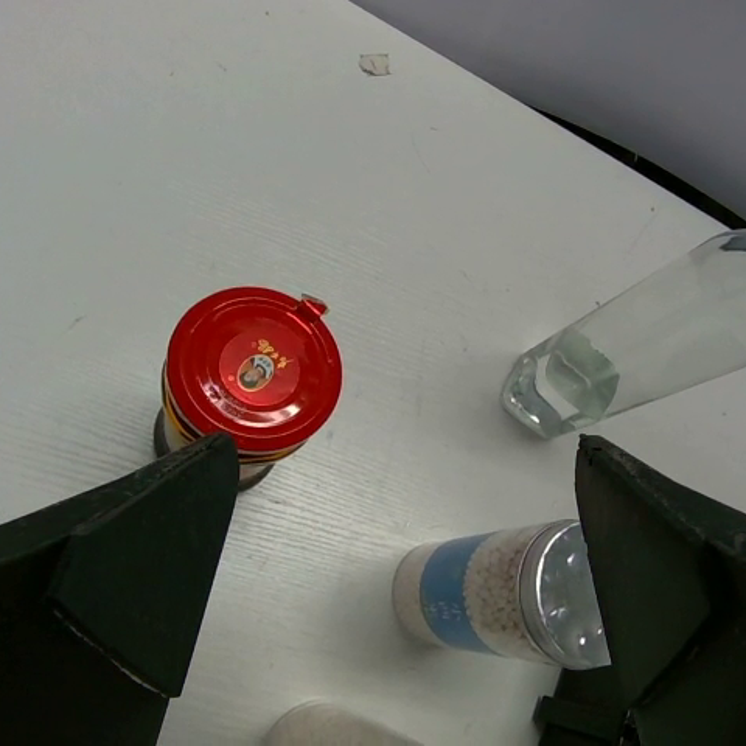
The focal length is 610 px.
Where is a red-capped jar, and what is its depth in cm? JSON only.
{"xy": [252, 373], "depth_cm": 22.7}
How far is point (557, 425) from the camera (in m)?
0.42
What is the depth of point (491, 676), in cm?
36.9
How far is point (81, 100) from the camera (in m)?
0.38
